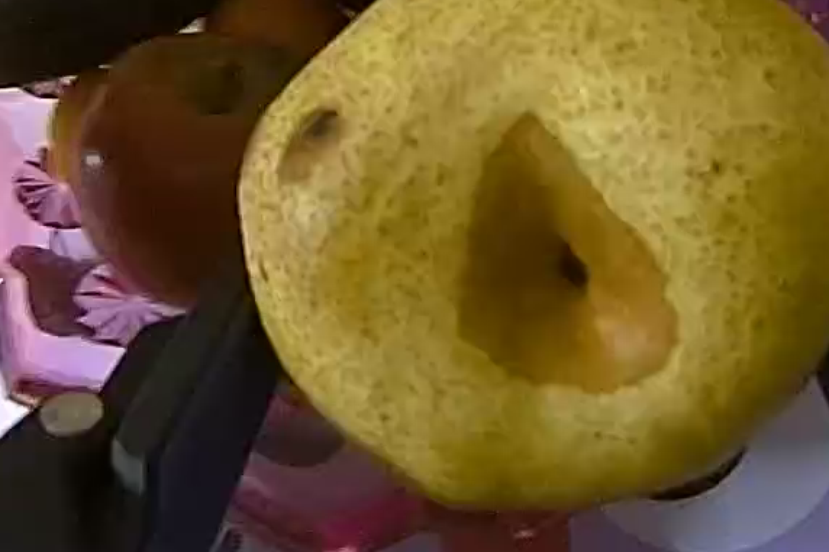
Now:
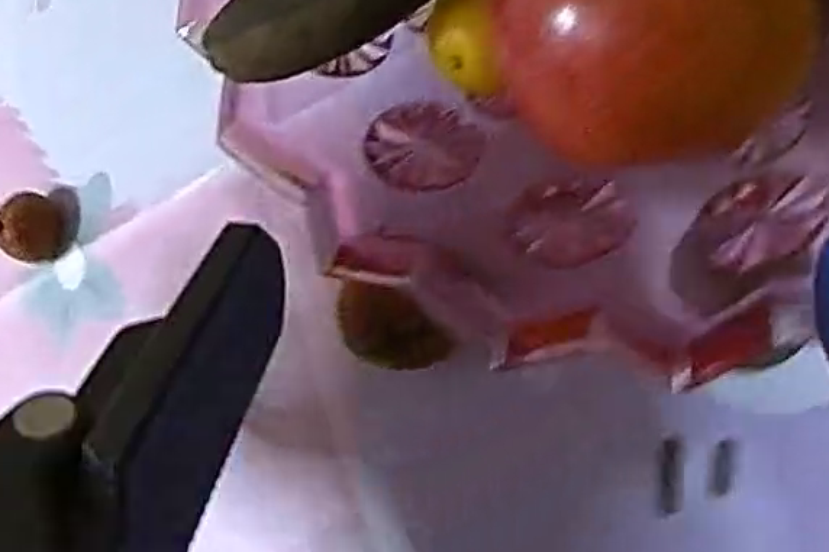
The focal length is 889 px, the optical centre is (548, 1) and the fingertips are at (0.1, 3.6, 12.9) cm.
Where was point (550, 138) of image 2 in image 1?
[97, 240]
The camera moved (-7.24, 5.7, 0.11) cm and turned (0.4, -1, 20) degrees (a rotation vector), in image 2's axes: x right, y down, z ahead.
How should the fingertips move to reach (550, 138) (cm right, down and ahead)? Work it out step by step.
In image 1: (97, 240)
Lens distortion: too large to triangulate
Estimated depth ≈ 17.4 cm
Right of the camera = (x - centre x) * depth / focal length = (550 - 548) * 17.4 / 889 = 0.0 cm
Down from the camera = (y - centre y) * depth / focal length = (138 - 1) * 17.4 / 889 = 2.7 cm
Offset = (right, down, depth) - fingertips = (0.0, 2.7, 17.4) - (0.1, 3.6, 12.9) = (-0.1, -0.9, 4.5) cm
Between the fingers? no
